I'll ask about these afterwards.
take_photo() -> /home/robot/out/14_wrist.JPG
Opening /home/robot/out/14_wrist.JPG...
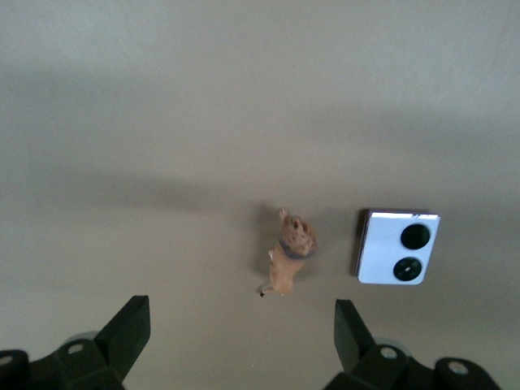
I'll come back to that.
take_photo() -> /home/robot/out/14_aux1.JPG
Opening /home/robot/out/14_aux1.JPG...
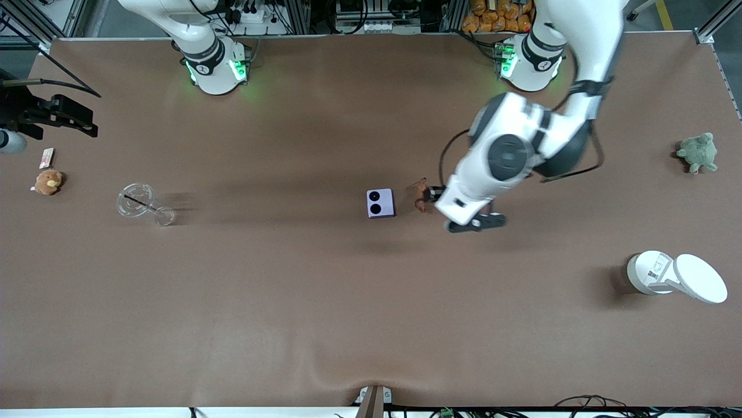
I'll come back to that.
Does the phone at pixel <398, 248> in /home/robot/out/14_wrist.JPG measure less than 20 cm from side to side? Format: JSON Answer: {"answer": true}
